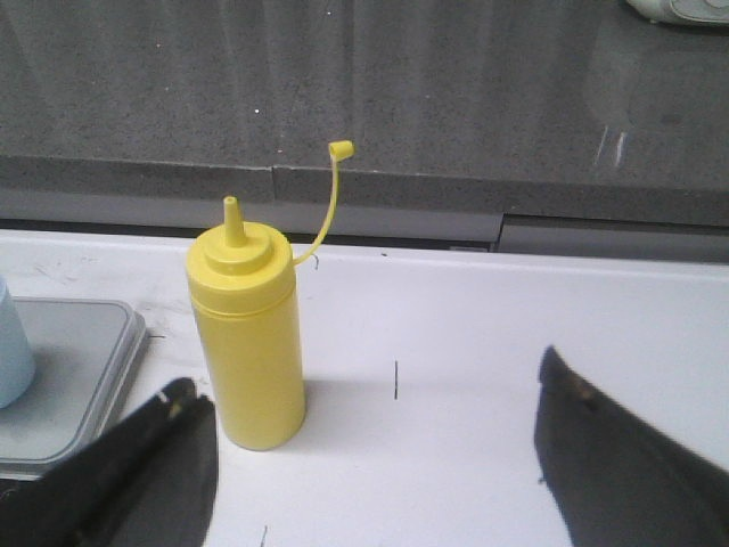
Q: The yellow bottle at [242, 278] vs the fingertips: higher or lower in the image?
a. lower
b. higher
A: b.
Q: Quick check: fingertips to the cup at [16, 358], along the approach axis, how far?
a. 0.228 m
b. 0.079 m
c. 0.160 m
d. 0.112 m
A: a.
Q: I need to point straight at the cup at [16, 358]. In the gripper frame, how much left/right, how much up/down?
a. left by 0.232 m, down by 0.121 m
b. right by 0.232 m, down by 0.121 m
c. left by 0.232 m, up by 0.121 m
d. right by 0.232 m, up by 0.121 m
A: a.
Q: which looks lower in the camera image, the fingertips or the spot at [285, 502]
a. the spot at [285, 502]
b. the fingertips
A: a.
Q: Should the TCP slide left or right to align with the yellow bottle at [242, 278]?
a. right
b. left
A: b.
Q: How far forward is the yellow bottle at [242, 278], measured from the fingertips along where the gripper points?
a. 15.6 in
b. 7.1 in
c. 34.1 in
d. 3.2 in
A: b.
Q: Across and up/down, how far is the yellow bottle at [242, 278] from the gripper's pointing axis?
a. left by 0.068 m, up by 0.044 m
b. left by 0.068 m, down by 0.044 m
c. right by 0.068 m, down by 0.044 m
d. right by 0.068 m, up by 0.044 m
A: b.
